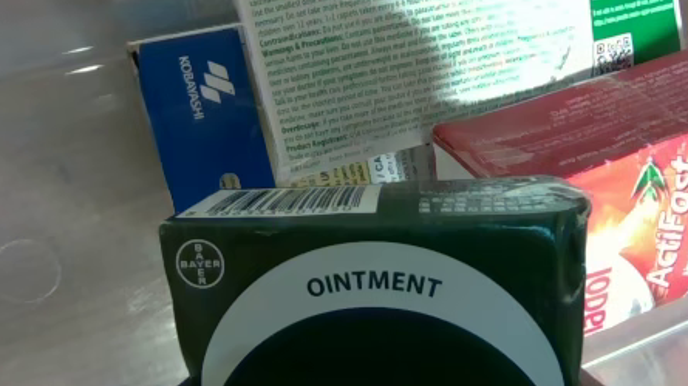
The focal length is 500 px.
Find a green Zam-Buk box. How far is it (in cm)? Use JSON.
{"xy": [379, 300], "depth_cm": 7.0}
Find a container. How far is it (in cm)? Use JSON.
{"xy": [28, 357], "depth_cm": 16.4}
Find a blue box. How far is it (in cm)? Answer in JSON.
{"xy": [190, 65], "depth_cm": 13.2}
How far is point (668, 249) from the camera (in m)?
0.127
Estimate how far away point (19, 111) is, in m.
0.156
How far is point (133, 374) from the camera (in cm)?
17.3
